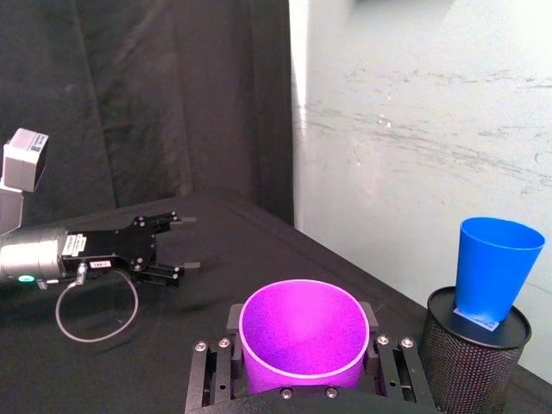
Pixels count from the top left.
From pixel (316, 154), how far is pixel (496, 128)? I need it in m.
0.519 m
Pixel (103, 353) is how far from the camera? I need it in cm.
39.7 cm
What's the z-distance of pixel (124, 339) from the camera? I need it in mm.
417 mm
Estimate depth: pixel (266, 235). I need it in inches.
26.6 in
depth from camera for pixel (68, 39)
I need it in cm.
64.8 cm
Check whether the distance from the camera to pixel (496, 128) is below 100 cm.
yep
